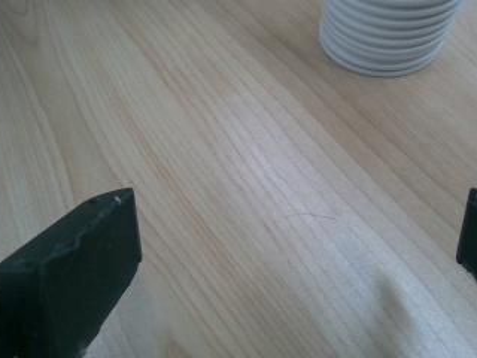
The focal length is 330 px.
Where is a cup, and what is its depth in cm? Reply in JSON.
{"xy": [382, 35], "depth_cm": 15.9}
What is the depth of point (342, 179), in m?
0.152
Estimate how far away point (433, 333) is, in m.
0.119
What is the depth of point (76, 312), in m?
0.062
